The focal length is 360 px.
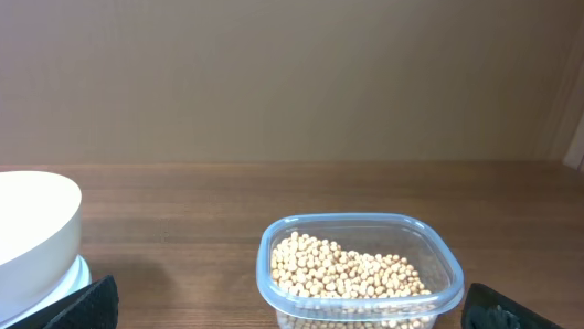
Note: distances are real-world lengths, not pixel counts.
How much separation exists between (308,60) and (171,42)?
213mm

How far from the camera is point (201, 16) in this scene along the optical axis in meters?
0.53

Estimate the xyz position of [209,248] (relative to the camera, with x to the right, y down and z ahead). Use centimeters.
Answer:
(-9.5, 9.7, 41.0)

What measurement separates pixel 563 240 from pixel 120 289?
1.683 ft

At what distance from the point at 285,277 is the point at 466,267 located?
0.22 meters

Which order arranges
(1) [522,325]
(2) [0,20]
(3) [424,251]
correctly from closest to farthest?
1. (1) [522,325]
2. (3) [424,251]
3. (2) [0,20]

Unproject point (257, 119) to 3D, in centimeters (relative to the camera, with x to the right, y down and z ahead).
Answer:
(-5.8, -7.5, 60.7)

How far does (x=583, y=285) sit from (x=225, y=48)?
0.54 meters

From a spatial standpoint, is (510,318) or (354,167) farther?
(354,167)

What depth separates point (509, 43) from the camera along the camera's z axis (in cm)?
57.8

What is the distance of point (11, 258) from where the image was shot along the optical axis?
23.8 cm

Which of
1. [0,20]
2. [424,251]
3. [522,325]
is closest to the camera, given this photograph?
[522,325]

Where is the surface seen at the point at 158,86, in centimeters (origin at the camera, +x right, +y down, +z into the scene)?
(-21.5, -12.5, 57.5)

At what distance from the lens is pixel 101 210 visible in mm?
480

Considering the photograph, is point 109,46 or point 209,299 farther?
point 109,46

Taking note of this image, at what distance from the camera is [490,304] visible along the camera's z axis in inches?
3.23

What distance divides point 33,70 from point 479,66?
0.71 metres

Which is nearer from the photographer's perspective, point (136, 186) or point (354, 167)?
point (136, 186)

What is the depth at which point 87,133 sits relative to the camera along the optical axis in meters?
0.60

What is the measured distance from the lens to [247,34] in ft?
1.80

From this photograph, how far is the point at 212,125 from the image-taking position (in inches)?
23.86

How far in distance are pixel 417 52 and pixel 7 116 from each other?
2.222 ft

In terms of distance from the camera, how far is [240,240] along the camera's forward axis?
1.399 ft
